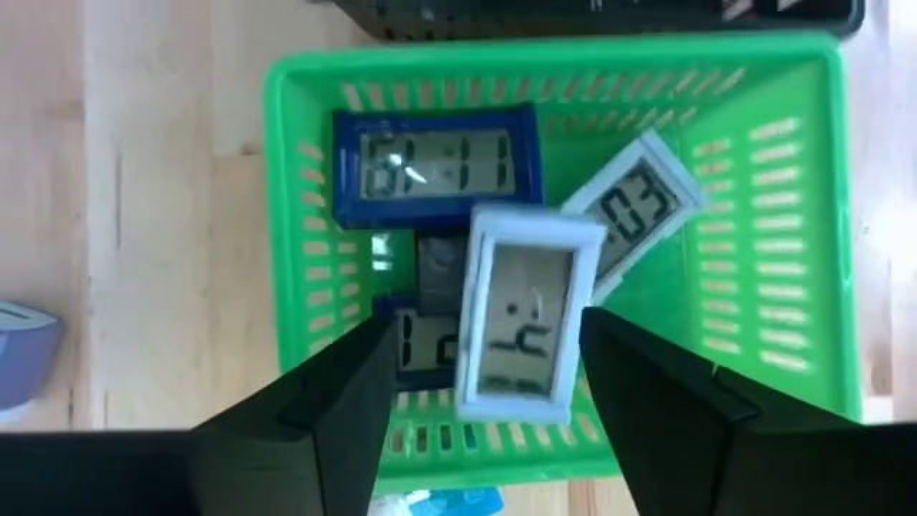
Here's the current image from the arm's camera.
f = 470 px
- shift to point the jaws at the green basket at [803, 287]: 8.9 centimeters right, 0.0 centimeters up
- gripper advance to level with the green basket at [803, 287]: 2.6 centimeters
